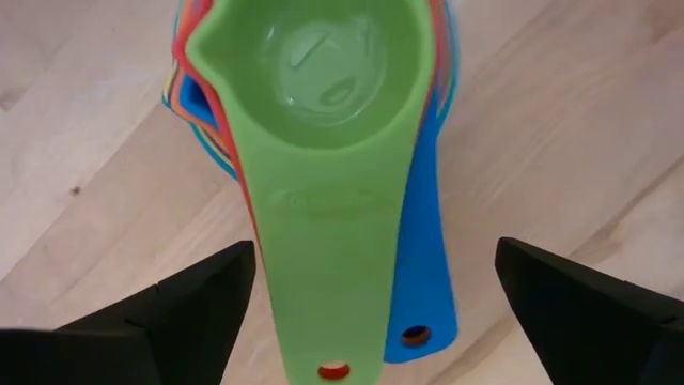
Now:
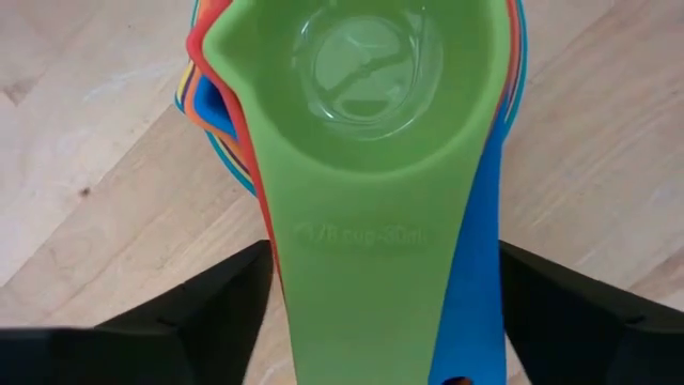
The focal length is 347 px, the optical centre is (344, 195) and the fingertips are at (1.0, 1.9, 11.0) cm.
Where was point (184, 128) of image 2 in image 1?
[167, 129]
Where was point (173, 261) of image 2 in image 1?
[163, 251]
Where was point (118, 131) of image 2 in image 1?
[106, 133]
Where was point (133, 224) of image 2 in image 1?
[122, 218]
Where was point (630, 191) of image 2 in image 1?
[565, 170]
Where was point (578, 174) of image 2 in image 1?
[520, 158]
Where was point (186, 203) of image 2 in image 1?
[172, 197]
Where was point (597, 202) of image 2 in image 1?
[538, 181]
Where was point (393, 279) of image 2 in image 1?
[351, 238]
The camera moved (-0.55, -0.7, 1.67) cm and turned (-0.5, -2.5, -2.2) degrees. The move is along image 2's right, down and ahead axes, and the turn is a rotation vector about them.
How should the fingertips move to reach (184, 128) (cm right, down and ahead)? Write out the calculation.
Match in image 1: (167, 129)
Lens distortion: small
Corrected for the turn = (167, 129) rotated by (0.5, 2.5, 2.2) degrees = (188, 121)
Shift in y = 121 - 128 = -7 px, too small to triangulate
Depth by eye ≈ 14.4 cm
Right of the camera = (x - centre x) · depth / focal length = (184 - 344) · 14.4 / 347 = -6.6 cm
Down from the camera = (y - centre y) · depth / focal length = (128 - 195) · 14.4 / 347 = -2.8 cm
Offset = (right, down, depth) - fingertips = (-6.6, -2.8, 14.4) - (1.0, 1.9, 11.0) = (-7.6, -4.7, 3.4) cm
Between the fingers? no
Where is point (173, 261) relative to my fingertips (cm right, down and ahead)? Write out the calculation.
Match in image 1: (163, 251)
Lens distortion: small
Corrected for the turn = (163, 251) rotated by (0.5, 2.5, 2.2) degrees = (180, 240)
Shift in y = 240 - 261 = -21 px
Pixels from centre = 240 - 195 = 45 px
Depth = (focal length · move down - pixels from centre · move ahead) / shift = (347 · (-0.7) - 45 · 1.67) / (-21) = (-242.9 - 75.15) / (-21) = -318.05 / (-21) = 15.1 cm
Right of the camera = (x - centre x) · depth / focal length = (173 - 344) · 15.1 / 347 = -7.4 cm
Down from the camera = (y - centre y) · depth / focal length = (261 - 195) · 15.1 / 347 = 2.9 cm
Offset = (right, down, depth) - fingertips = (-7.4, 2.9, 15.1) - (1.0, 1.9, 11.0) = (-8.4, 1.0, 4.1) cm
Between the fingers? no
